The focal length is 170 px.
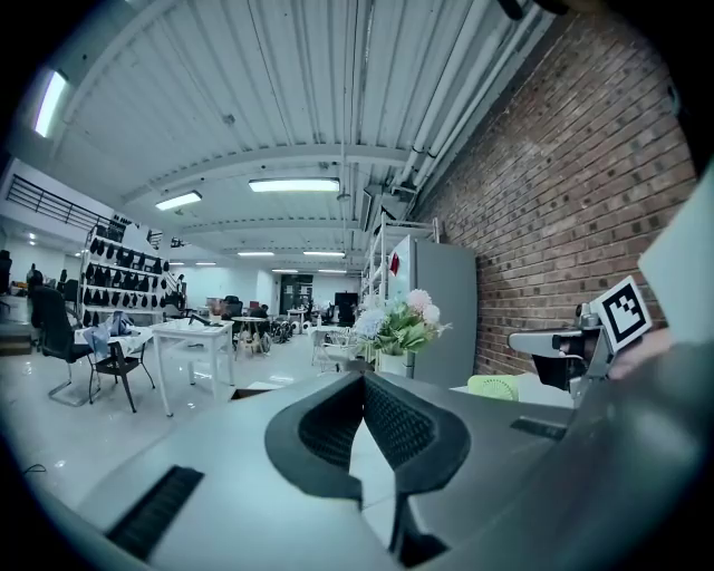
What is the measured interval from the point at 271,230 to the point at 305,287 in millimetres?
1508

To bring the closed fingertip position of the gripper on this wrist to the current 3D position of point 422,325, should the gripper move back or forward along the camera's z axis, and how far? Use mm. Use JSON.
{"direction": "forward", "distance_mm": 252}

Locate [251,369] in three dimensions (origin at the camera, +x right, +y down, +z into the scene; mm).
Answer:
(-1551, 1157, 2033)

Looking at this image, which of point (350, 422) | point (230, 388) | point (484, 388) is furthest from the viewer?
point (230, 388)

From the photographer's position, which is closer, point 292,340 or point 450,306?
point 450,306

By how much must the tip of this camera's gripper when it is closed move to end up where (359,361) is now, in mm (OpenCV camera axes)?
(-14, 767, 1694)

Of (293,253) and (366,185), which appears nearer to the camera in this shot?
(366,185)

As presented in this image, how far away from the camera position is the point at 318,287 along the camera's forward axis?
387.0 centimetres

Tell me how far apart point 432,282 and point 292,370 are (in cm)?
223.9

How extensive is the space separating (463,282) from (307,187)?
202.4 cm

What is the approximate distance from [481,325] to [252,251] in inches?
172.72

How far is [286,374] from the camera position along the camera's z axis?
2085 mm

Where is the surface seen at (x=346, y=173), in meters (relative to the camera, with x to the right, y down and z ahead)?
(-0.193, -1.609, 2.076)

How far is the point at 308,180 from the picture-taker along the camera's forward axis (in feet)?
5.794

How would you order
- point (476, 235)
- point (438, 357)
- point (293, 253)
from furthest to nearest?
1. point (293, 253)
2. point (476, 235)
3. point (438, 357)

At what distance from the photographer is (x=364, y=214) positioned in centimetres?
274.3

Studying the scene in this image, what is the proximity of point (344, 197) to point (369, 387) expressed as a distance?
2384mm

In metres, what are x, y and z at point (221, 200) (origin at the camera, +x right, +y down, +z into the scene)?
(-2.548, -1.634, 2.371)

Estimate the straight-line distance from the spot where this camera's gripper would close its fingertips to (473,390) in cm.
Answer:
39.4

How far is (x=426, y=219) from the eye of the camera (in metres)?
2.006

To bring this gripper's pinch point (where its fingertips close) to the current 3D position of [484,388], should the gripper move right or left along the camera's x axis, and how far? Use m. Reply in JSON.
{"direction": "right", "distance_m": 0.293}

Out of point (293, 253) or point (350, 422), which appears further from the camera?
point (293, 253)

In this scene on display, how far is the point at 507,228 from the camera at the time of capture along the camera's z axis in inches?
33.28

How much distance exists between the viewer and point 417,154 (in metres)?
1.318

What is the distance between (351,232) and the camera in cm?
366.2

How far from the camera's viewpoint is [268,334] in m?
3.204

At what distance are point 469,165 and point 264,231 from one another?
386.9cm
